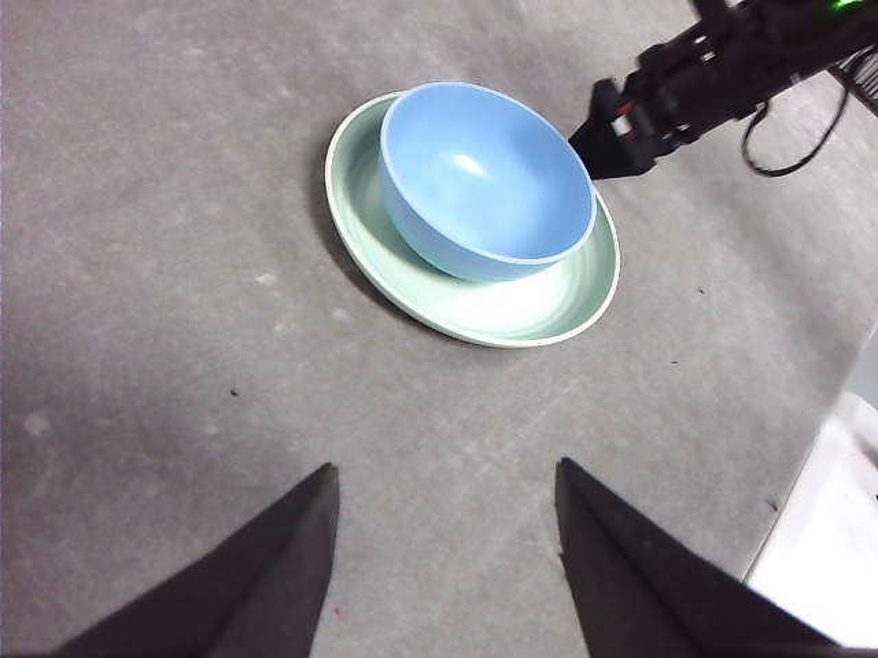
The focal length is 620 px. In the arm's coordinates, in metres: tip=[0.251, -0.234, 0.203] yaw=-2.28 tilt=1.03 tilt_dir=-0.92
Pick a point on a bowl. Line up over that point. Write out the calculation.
Bowl: at (486, 188)
Where the gripper would land: (314, 643)
Error right in the image ≈ 0.077 m
Error up in the image ≈ 0.279 m
Image right, in the arm's axes = (cos(yaw), sin(yaw)) = (cos(-2.28), sin(-2.28)) = (-0.651, -0.759)
Image up, in the arm's axes = (-sin(yaw), cos(yaw)) = (0.759, -0.651)
Move = error right * image right + error up * image up = 0.077 * (-0.651, -0.759) + 0.279 * (0.759, -0.651) = (0.162, -0.240) m
Goal = tip + move = (0.251, -0.234) + (0.162, -0.240) = (0.413, -0.474) m
Distance to move = sqrt(0.162^2 + (-0.240)^2) = 0.290 m
Lined up to begin with (within 0.02 m)? 0.290 >= 0.02, so no
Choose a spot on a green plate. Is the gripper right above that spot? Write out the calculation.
Green plate: at (541, 309)
Where the gripper would land: (314, 643)
Error right in the image ≈ 0.118 m
Error up in the image ≈ 0.197 m
Image right, in the arm's axes = (cos(yaw), sin(yaw)) = (cos(-2.28), sin(-2.28)) = (-0.651, -0.759)
Image up, in the arm's axes = (-sin(yaw), cos(yaw)) = (0.759, -0.651)
Move = error right * image right + error up * image up = 0.118 * (-0.651, -0.759) + 0.197 * (0.759, -0.651) = (0.073, -0.218) m
Goal = tip + move = (0.251, -0.234) + (0.073, -0.218) = (0.324, -0.452) m
Distance to move = sqrt(0.073^2 + (-0.218)^2) = 0.230 m
Lined up (within 0.02 m)? 0.230 >= 0.02, so no
